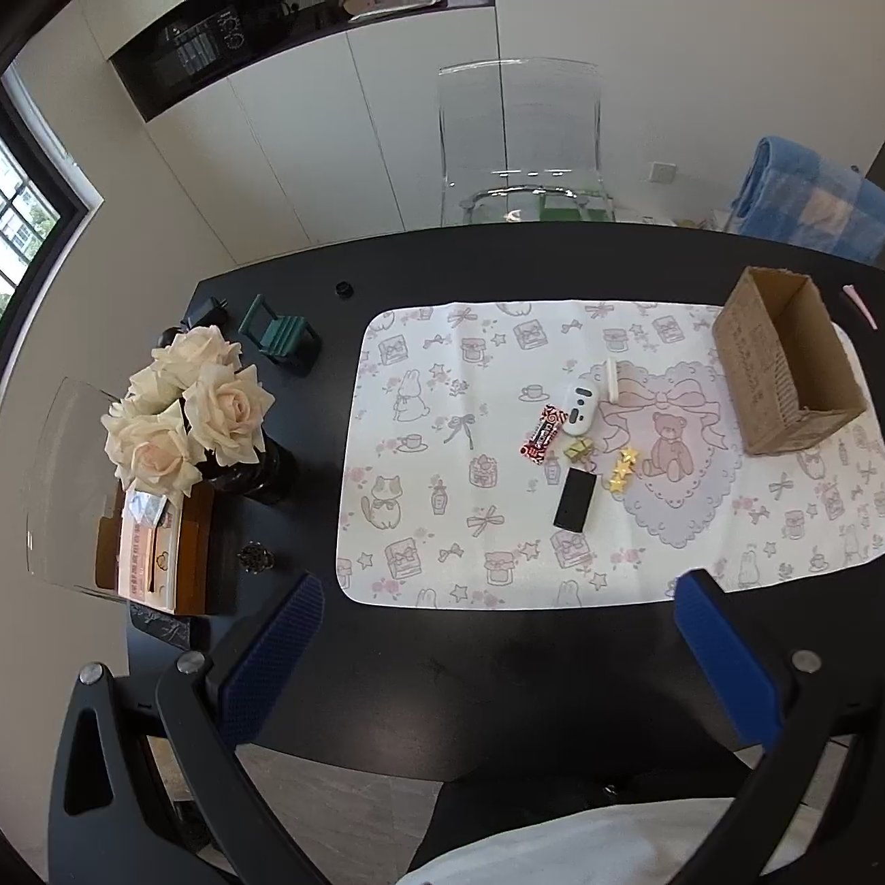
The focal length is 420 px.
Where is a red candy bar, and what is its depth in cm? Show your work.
Pixel: (551, 416)
Edges: (529, 458), (556, 408)
Size in the image = √((556 - 529)² + (458 - 408)²) = 57 px
Real size ≈ 6.5 cm
Depth = focal length · real size / size in the image = 420 · 6.5 / 57 = 47.9 cm
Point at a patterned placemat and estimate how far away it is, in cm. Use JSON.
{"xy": [446, 521], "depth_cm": 45.8}
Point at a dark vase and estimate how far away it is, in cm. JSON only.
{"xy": [268, 480], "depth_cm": 43.9}
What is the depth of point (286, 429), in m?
0.51
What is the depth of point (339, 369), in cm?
53.4
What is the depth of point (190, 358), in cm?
29.5
